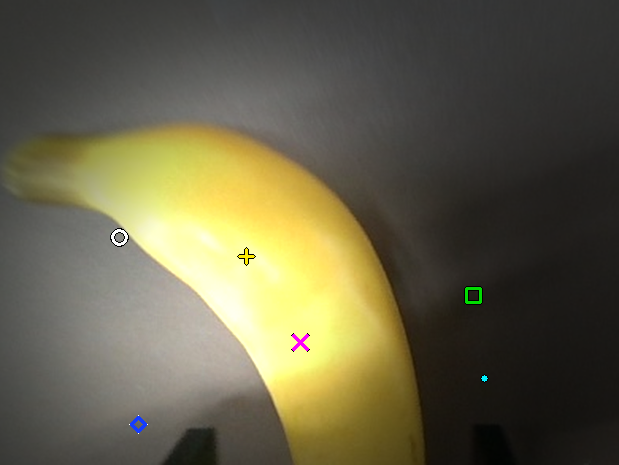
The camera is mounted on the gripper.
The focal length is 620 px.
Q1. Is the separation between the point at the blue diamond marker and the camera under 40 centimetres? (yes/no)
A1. yes

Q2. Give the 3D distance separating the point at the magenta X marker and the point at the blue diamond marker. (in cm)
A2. 6.9 centimetres

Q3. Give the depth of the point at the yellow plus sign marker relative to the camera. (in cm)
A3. 14.2 centimetres

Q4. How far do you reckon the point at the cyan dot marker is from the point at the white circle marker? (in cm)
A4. 10.7 centimetres

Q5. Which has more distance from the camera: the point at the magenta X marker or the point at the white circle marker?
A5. the point at the white circle marker

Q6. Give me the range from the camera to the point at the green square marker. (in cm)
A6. 16.3 centimetres

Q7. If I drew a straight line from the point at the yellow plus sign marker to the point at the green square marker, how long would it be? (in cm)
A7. 6.3 centimetres

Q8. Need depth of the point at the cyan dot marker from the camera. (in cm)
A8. 16.7 centimetres

